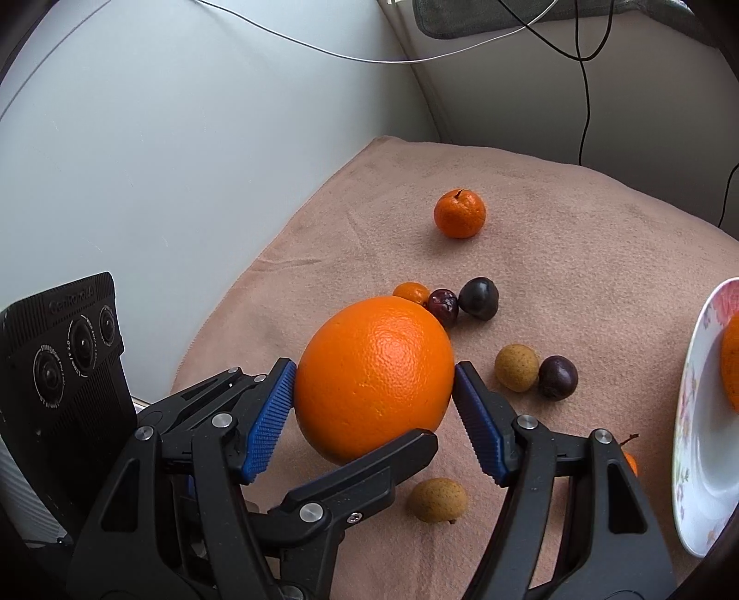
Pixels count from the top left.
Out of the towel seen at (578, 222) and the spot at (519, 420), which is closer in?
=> That's the spot at (519, 420).
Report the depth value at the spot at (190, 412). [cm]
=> That's 11.5 centimetres.
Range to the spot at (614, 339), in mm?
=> Roughly 123 millimetres.
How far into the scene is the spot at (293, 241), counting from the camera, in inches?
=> It's 12.3 inches away.
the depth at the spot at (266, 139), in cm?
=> That's 26.5 centimetres.
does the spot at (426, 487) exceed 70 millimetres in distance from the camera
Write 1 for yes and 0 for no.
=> 1
